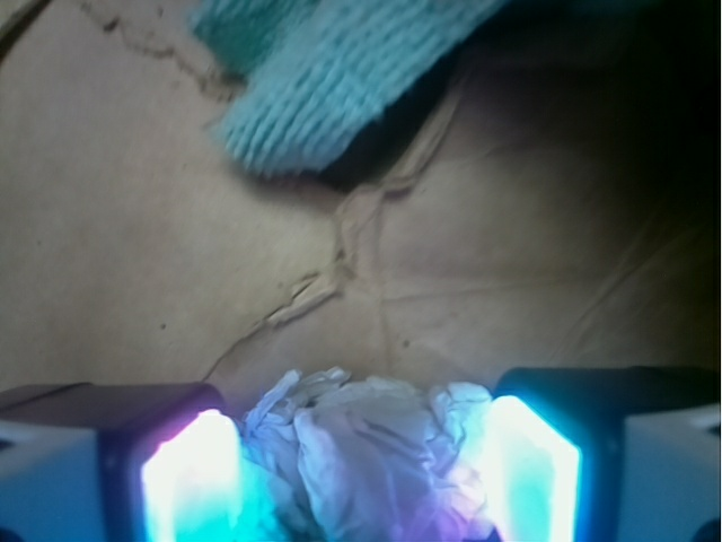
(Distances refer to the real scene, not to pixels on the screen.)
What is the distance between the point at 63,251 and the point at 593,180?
118 mm

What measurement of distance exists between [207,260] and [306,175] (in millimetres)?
29

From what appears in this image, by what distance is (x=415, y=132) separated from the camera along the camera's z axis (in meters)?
0.07

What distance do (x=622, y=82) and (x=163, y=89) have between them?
101 millimetres

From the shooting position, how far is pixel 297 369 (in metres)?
0.08

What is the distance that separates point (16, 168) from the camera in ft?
0.26

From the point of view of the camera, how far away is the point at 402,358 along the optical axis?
0.08 meters

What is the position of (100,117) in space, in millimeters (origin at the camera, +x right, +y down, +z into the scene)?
(-56, -36, 81)

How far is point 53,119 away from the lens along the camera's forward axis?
0.265 feet

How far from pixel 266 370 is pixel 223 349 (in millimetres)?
11

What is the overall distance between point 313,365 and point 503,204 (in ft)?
0.17

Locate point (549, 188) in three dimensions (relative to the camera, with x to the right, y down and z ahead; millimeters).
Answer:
(44, -19, 77)

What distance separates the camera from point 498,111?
74 mm

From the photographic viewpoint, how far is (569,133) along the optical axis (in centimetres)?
7.5

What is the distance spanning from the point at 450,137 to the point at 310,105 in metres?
0.03

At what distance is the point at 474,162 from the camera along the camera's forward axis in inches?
3.00

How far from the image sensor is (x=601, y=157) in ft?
0.25

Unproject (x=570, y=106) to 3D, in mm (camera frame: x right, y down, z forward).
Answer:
(47, -35, 74)
